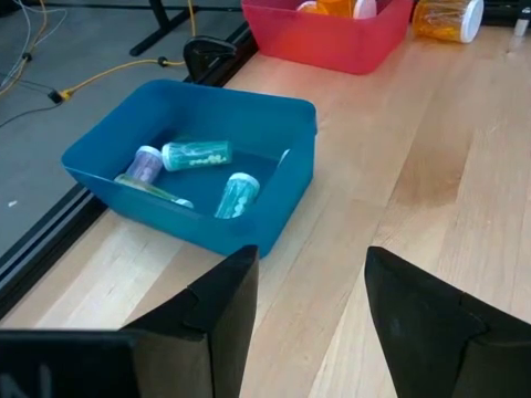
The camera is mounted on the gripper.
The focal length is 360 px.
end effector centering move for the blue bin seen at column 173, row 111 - left: 121 mm, then up: 19 mm
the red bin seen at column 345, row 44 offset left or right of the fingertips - right: 61 mm
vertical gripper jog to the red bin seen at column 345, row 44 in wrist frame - up: 85 mm
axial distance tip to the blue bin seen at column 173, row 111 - 277 mm
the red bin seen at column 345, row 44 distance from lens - 398 mm
